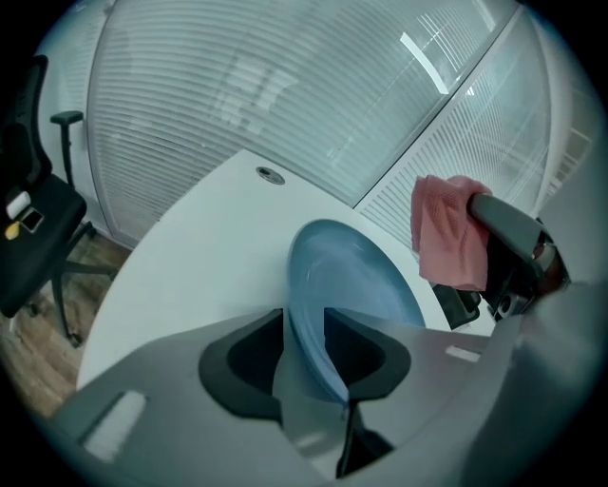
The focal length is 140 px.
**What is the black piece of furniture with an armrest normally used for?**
Sitting on

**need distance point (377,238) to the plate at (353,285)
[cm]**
28.9 centimeters

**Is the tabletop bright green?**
No, it's white.

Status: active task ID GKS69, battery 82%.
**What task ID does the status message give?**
The active task ID is GKS69.

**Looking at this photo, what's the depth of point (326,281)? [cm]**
15.7 centimeters

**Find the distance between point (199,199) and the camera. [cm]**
13.9 centimeters

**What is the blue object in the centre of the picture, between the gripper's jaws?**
It is a blue plate.

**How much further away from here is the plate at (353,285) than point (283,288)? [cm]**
4.2 centimeters

